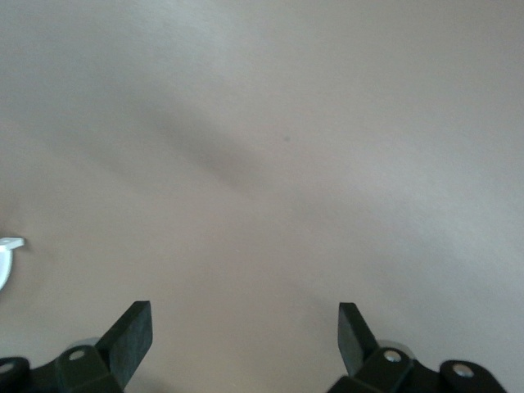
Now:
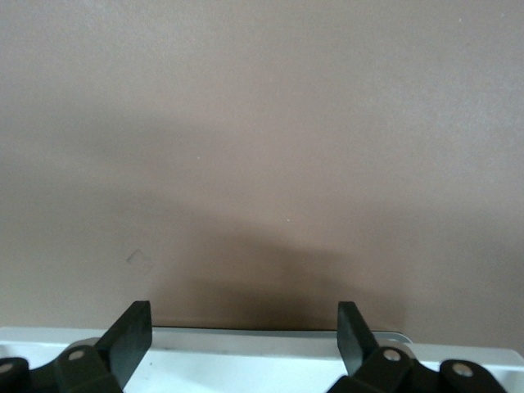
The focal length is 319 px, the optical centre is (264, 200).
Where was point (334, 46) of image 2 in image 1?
hidden
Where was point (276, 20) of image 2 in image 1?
[326, 334]
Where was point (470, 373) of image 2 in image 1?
on the gripper
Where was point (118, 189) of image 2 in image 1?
[164, 382]
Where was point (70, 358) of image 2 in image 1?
on the gripper
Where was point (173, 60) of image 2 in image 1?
[244, 327]
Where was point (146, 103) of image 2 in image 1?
[212, 342]
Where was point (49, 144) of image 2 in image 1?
hidden
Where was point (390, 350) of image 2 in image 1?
on the gripper
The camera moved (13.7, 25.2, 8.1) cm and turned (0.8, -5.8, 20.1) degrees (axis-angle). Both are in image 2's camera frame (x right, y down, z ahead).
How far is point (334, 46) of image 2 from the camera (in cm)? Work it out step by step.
Match in image 1: hidden, so can't triangulate
Estimated depth ≈ 24.7 cm
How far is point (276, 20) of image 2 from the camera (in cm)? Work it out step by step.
Match in image 1: (326, 334)
Lens distortion: small
Without the rotation = (326, 334) rotated by (-0.8, 5.8, -20.1) degrees = (405, 307)
Shift in y = 307 - 20 = 287 px
Pixels from centre = 307 - 200 = 107 px
Depth = (focal length · move down - pixels from centre · move ahead) / shift = (319 · 25.2 - 107 · 8.1) / 287 = (8038.8 - 866.7) / 287 = 7172.1 / 287 = 25.0 cm
